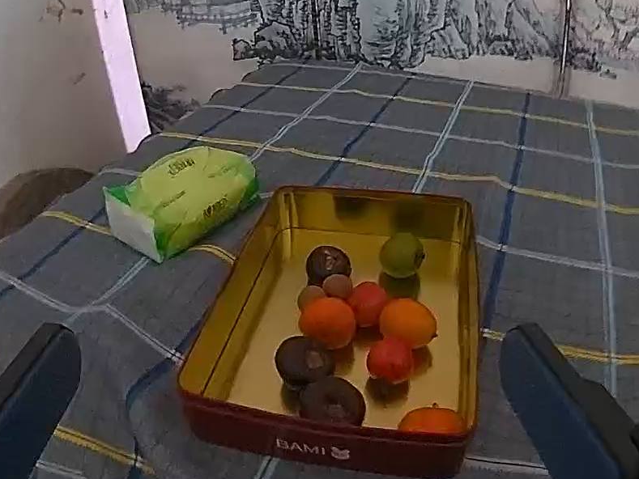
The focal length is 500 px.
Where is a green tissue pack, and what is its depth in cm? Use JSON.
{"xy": [200, 186], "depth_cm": 46.7}
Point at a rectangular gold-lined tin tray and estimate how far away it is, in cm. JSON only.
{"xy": [232, 387], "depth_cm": 31.9}
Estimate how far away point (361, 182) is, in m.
0.545
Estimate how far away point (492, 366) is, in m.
0.315
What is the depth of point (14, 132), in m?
1.007
